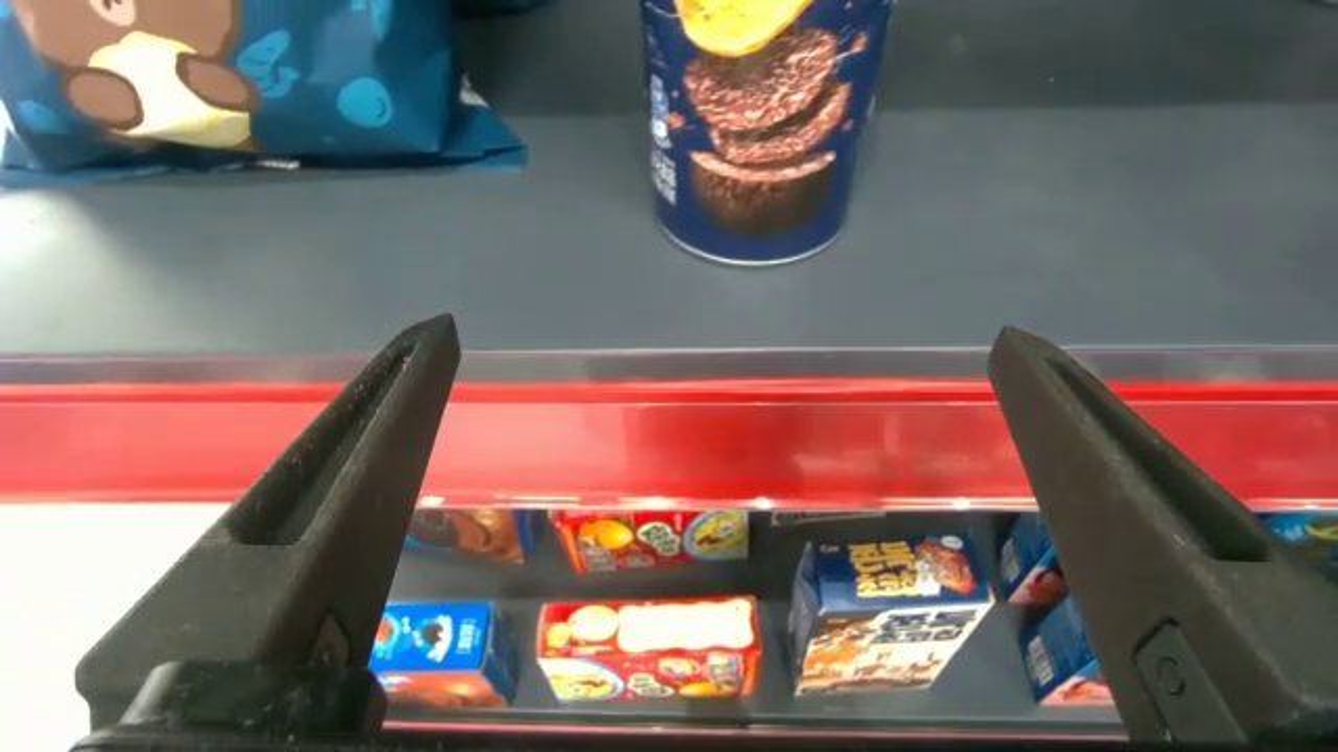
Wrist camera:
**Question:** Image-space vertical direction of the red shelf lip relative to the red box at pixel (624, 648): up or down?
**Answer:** Up

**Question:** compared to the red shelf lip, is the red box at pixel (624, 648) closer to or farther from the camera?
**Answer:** Farther

